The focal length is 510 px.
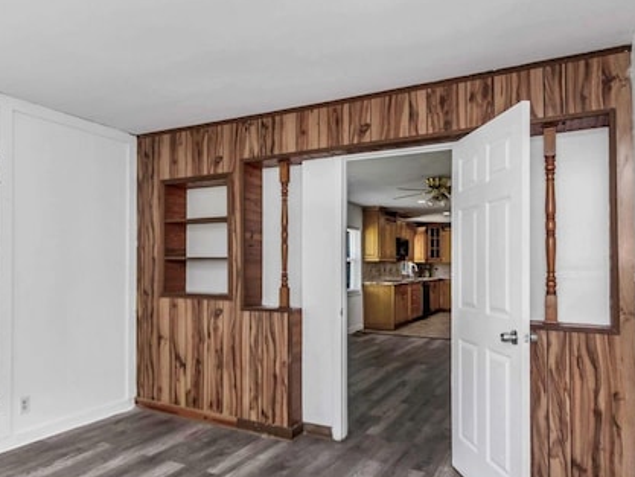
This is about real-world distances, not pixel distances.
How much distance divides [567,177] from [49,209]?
355 cm

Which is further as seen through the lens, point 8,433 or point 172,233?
point 172,233

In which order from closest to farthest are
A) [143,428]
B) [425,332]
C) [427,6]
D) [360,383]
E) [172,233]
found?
[427,6] → [143,428] → [172,233] → [360,383] → [425,332]

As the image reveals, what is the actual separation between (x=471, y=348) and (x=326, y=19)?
6.73ft

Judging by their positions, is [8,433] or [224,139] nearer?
[8,433]

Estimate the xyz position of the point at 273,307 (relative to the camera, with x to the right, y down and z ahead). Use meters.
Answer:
(-0.38, 0.57, 4.19)

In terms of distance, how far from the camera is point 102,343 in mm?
4145

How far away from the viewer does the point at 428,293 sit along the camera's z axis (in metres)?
12.1

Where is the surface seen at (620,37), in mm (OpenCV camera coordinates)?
(1533, -1028, 2874)

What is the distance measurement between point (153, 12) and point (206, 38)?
14.3 inches

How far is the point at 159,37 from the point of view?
2.61 metres

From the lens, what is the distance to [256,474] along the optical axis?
3118mm

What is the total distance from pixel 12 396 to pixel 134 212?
1890 mm

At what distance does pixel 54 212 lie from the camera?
3733 millimetres

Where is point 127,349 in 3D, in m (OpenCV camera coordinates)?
(-1.74, 1.02, 4.41)

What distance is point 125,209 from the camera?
4.45 meters

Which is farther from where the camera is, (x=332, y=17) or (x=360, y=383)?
(x=360, y=383)

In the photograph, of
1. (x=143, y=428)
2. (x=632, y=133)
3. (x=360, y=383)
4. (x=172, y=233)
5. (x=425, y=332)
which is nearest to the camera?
(x=632, y=133)

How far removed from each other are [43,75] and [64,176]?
3.31 ft

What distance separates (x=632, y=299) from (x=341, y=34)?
6.77 ft

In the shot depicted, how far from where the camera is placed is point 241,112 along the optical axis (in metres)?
3.94

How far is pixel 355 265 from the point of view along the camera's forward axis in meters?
9.36

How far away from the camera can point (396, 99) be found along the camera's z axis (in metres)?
3.54
